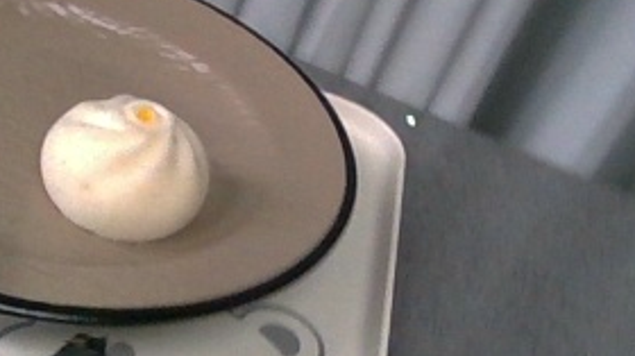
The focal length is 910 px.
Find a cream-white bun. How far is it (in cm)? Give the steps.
Location: (125, 164)
Edge pixels: (41, 168), (207, 168)
Apparent span = 207 - 41 = 166 px
Physical span ≈ 6.1 cm
Depth = focal length * physical span / apparent span = 910 * 6.1 / 166 = 33.4 cm
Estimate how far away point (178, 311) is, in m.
0.286
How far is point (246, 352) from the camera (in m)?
0.328
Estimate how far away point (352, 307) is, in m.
0.373
